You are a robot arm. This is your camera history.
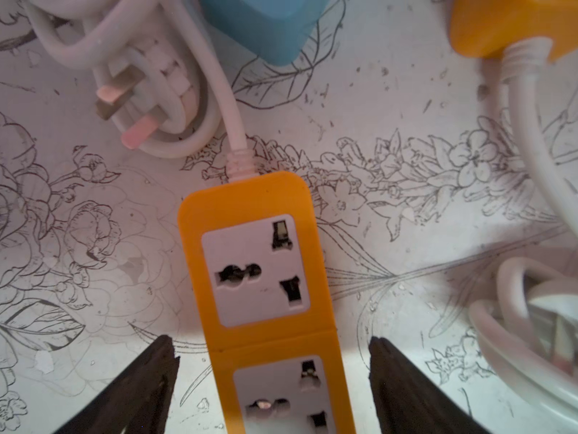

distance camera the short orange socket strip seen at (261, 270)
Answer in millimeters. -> 81 millimetres.
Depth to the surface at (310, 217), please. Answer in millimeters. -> 78 millimetres.
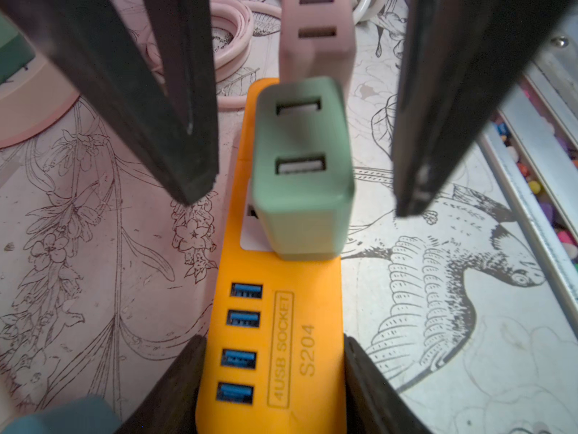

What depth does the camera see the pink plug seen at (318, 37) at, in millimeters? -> 79 millimetres.
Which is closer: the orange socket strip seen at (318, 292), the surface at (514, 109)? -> The orange socket strip seen at (318, 292).
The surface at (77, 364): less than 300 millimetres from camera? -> Yep.
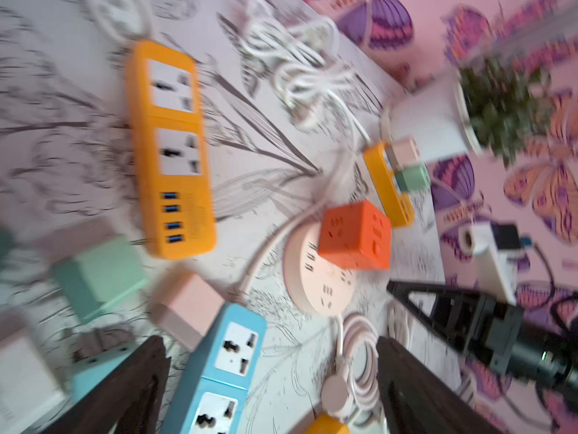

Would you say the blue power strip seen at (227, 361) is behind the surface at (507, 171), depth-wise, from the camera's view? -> Nope.
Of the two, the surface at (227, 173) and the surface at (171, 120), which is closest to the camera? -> The surface at (171, 120).
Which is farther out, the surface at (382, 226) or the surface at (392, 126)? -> The surface at (392, 126).
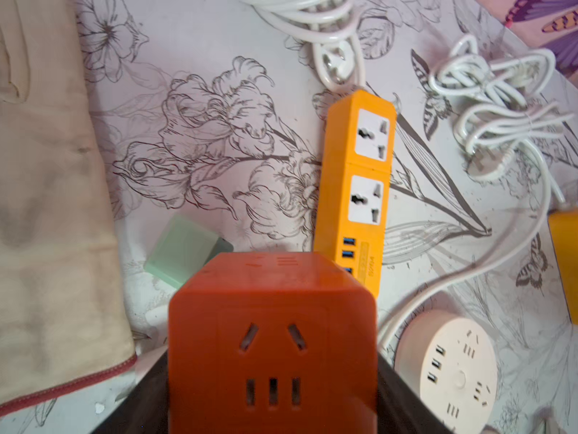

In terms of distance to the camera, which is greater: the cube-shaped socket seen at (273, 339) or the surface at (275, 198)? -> The surface at (275, 198).
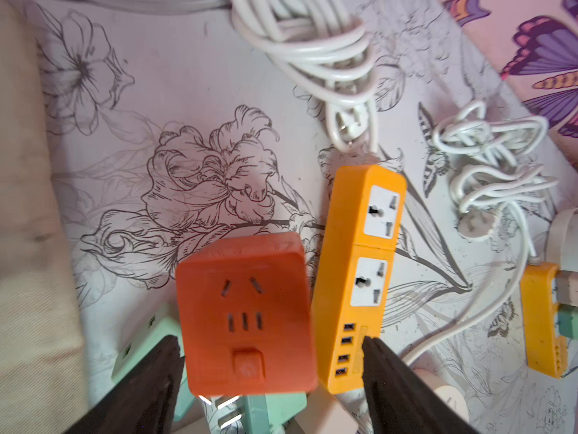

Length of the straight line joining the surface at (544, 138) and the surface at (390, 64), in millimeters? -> 380 millimetres.
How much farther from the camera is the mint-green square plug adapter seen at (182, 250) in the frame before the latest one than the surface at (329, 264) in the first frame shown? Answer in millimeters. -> 52 millimetres.
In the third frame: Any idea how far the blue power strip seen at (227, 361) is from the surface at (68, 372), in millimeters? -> 106 millimetres.
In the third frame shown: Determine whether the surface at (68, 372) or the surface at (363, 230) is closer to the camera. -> The surface at (68, 372).
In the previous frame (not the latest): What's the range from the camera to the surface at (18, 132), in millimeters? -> 128 millimetres.
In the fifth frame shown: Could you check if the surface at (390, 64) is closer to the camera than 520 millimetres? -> Yep.
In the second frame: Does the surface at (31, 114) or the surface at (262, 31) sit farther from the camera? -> The surface at (262, 31).
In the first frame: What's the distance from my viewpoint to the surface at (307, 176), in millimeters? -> 110 millimetres.
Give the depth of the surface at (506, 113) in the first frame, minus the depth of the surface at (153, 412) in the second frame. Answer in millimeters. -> 48 millimetres.
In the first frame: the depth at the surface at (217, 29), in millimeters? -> 101 millimetres.
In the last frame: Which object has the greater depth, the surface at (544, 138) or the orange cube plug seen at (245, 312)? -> The surface at (544, 138).
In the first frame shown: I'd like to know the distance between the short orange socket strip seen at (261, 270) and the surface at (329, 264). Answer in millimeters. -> 45 millimetres.
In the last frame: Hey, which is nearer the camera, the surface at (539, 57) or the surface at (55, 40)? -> The surface at (55, 40).
